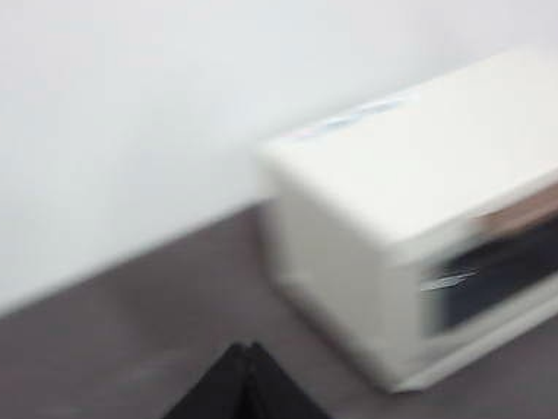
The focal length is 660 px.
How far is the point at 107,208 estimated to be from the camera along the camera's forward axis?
0.80m

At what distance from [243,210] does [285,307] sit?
0.683 feet

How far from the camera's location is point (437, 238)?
1.712 ft

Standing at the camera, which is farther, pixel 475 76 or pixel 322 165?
pixel 475 76

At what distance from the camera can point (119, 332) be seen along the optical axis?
74.6cm

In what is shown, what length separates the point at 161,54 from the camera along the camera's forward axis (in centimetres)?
73.7

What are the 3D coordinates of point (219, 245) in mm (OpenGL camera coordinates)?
(-77, -48, -860)

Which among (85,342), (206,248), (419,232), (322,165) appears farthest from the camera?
(206,248)

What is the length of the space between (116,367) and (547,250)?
1.469 feet

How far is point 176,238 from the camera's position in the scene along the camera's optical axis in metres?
0.87

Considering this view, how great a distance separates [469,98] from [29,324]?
0.55 m

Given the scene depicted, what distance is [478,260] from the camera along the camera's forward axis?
1.862 ft

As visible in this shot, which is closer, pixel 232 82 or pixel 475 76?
pixel 475 76

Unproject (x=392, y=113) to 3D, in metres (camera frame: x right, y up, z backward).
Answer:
(0.111, 0.095, -0.665)

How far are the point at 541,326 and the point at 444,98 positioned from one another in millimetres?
249

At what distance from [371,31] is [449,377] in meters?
0.46

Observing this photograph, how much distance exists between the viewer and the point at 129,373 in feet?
2.27

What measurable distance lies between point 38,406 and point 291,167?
359 mm

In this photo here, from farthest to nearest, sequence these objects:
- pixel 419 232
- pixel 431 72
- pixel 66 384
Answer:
pixel 431 72 > pixel 66 384 > pixel 419 232

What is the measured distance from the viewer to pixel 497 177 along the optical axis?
0.55 m

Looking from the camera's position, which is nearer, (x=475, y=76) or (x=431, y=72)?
(x=475, y=76)

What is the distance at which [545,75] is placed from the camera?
2.266 ft

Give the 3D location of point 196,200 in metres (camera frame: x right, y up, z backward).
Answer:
(-0.108, 0.012, -0.862)
